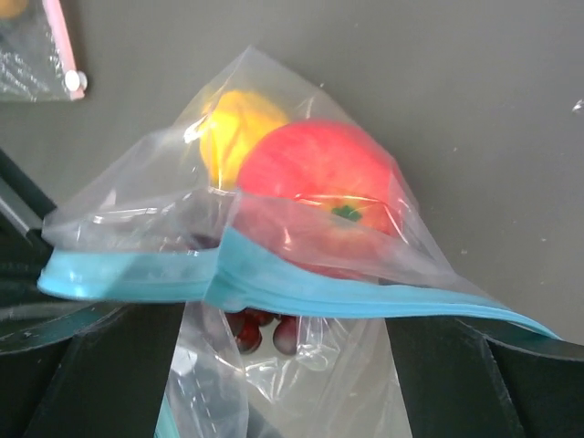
Q: How far forward until the jaws are level with the yellow lemon at pixel x=234, y=109?
A: around 11.2 cm
Q: left/right distance from the fingertips to the yellow lemon at pixel x=234, y=109
A: 3.1 cm to the left
